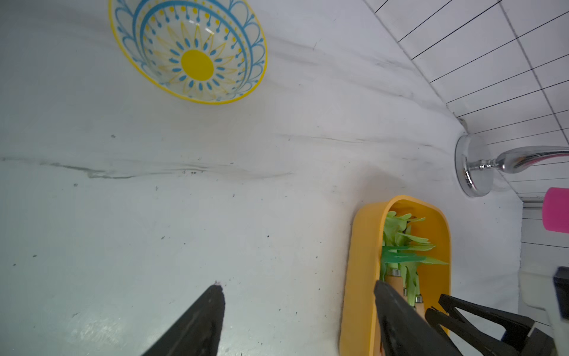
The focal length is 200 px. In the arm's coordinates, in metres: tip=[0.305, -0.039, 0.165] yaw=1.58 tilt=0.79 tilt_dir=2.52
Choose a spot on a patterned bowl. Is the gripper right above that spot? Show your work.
Patterned bowl: at (187, 52)
Going straight down, the gripper lands at: (224, 244)
Offset right in the image ≈ -0.049 m
Offset up in the image ≈ 0.192 m
Image right, in the arm's axes = (cos(yaw), sin(yaw)) = (cos(1.58), sin(1.58)) = (-0.009, 1.000)
Image up, in the arm's axes = (-sin(yaw), cos(yaw)) = (-1.000, -0.009)
Move = offset right × image right + offset up × image up = -0.049 × (-0.009, 1.000) + 0.192 × (-1.000, -0.009) = (-0.192, -0.051) m
Target = tip + move = (0.305, -0.039) + (-0.192, -0.051) = (0.113, -0.090) m
Distance to move = √((-0.192)² + (-0.051)²) = 0.199 m
Lined up (within 0.02 m)? 0.199 ≥ 0.02, so no
